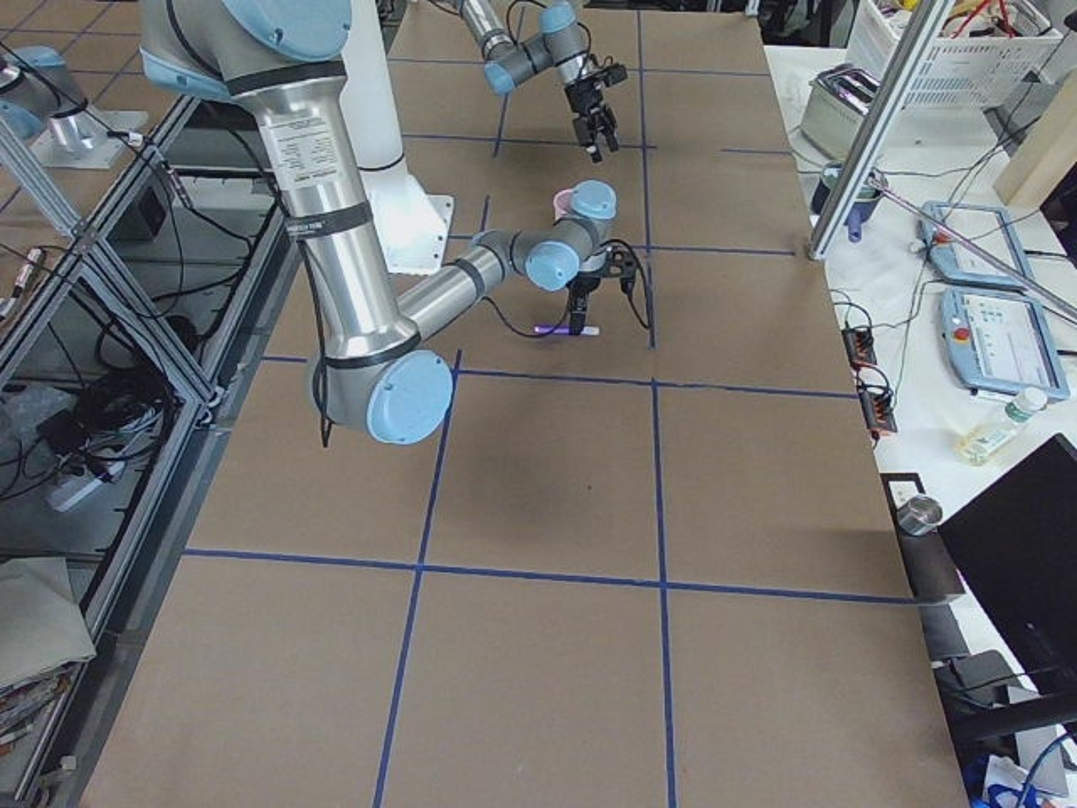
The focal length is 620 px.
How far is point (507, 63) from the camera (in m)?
1.41
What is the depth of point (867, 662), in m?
0.94
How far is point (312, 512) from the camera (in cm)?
108.3
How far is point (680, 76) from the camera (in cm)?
190.9
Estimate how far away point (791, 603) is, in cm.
99.1
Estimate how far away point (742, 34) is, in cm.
206.4
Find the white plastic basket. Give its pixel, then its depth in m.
(985, 53), 1.844 m
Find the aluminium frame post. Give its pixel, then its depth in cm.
(872, 155), 120.4 cm
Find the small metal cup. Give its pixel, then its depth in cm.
(919, 515), 108.9 cm
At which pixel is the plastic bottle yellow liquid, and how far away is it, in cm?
(980, 441), 120.7 cm
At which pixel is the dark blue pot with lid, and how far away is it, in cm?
(865, 209), 164.8 cm
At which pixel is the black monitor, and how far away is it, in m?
(1012, 549), 0.860 m
